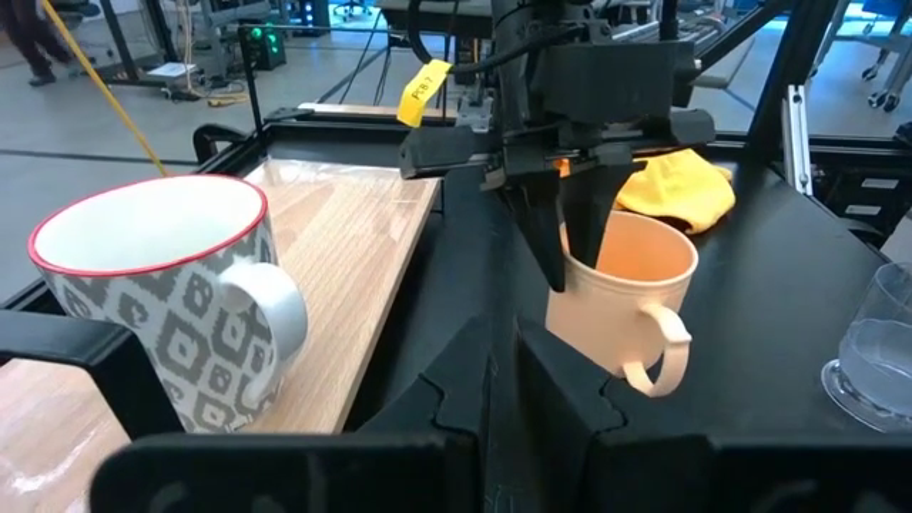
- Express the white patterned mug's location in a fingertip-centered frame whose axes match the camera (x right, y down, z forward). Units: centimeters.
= (-11.0, -1.2, 4.8)
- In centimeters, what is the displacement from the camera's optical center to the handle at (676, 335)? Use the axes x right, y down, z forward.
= (11.3, 3.9, 24.0)
